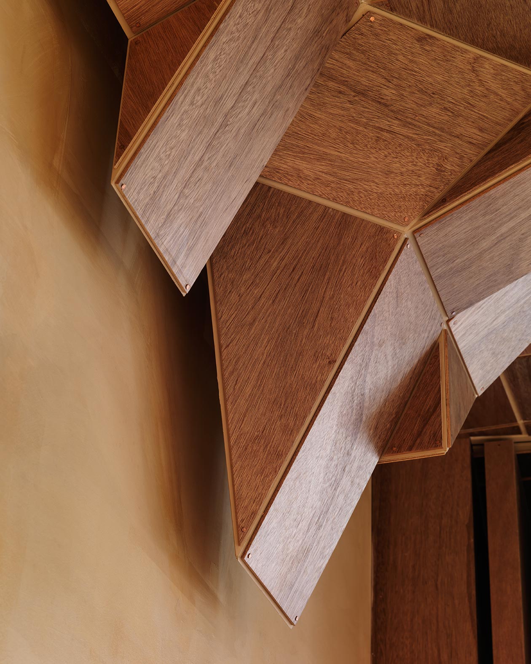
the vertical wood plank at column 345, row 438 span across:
0.18 m.
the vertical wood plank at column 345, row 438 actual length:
0.85 m.
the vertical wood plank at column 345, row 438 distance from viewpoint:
2.60 m.
